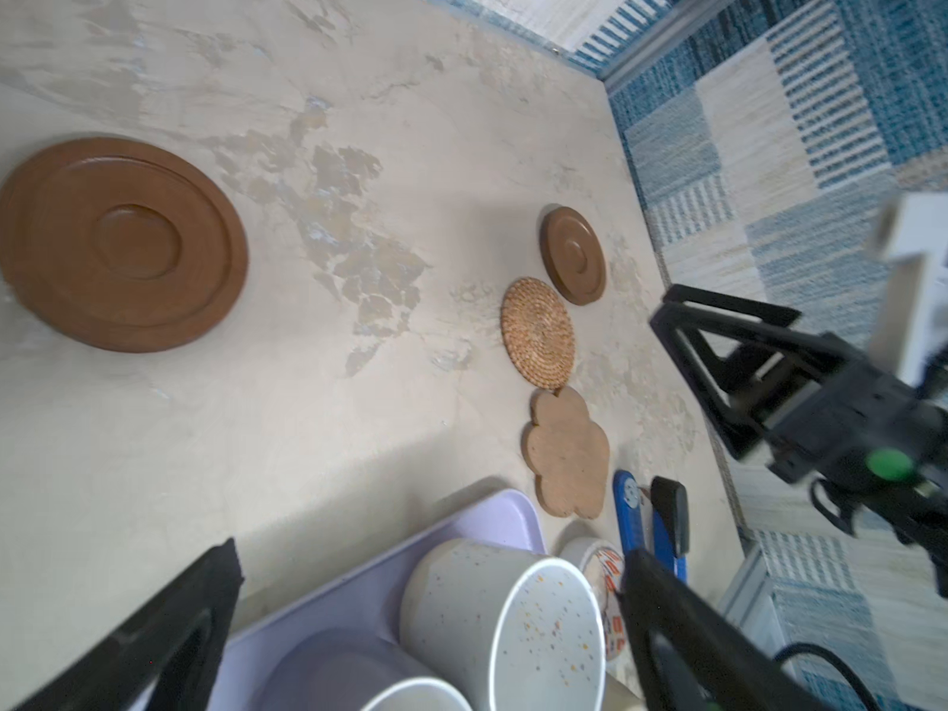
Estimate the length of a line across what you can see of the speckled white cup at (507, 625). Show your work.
Physical size ~ 11.6 cm
Edge pixels: (400, 625), (601, 625)
Apparent size = 601 - 400 = 201 px
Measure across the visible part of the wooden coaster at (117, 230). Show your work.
Physical size ~ 10.9 cm
Edge pixels: (82, 340), (155, 147)
Apparent size = sqrt((155 - 82)**2 + (340 - 147)**2) = 206 px
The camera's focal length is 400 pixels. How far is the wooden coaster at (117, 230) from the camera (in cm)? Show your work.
Depth = focal length * physical size / apparent size = 400 * 10.9 / 206 = 21.2 cm
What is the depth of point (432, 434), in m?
0.305
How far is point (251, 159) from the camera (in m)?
0.268
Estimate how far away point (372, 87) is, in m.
0.345
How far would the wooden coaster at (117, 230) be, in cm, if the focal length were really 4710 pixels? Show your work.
Depth = focal length * physical size / apparent size = 4710 * 10.9 / 206 = 249.2 cm
